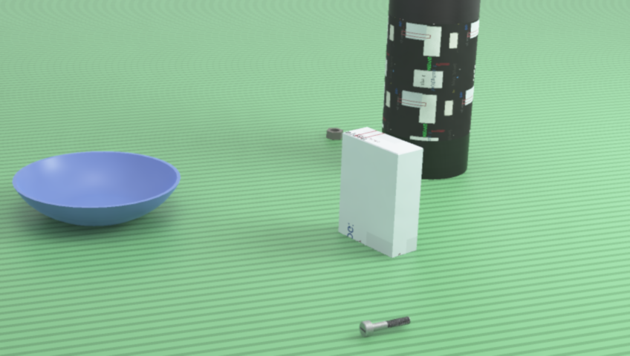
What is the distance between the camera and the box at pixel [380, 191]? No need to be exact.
99 centimetres

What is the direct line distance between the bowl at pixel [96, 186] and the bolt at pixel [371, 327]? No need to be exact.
36 centimetres

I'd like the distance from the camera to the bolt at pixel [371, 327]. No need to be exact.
86 centimetres

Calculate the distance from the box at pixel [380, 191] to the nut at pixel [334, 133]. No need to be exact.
30 centimetres

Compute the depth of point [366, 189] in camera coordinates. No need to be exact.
101 centimetres

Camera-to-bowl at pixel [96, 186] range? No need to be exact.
111 centimetres

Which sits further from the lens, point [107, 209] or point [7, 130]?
point [7, 130]

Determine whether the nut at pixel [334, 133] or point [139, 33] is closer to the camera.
the nut at pixel [334, 133]

